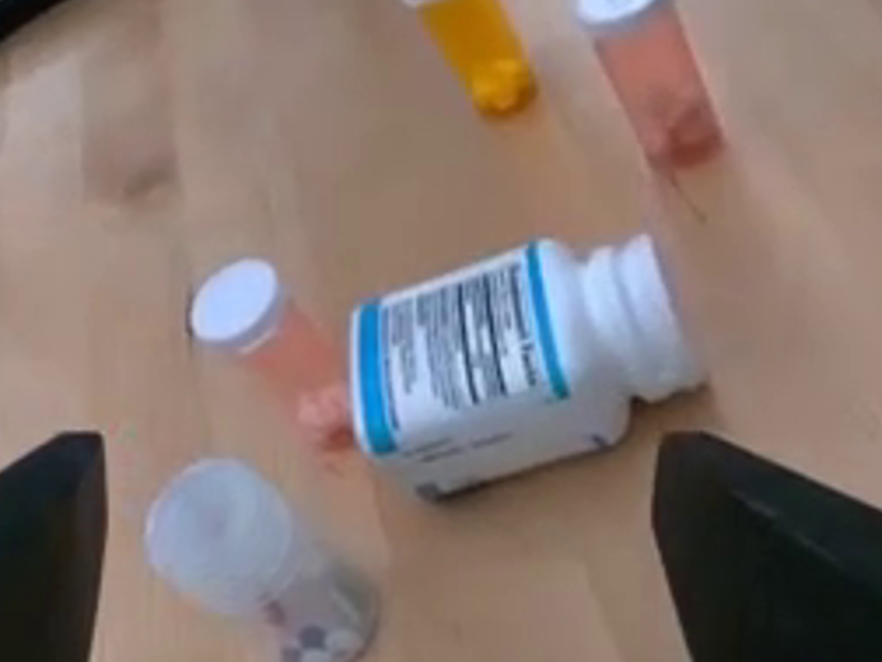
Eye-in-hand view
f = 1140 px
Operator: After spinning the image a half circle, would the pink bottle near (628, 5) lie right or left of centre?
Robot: Left.
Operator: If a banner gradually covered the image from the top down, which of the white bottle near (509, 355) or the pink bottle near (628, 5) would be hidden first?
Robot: The pink bottle.
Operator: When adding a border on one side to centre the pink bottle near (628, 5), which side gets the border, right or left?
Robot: Right.
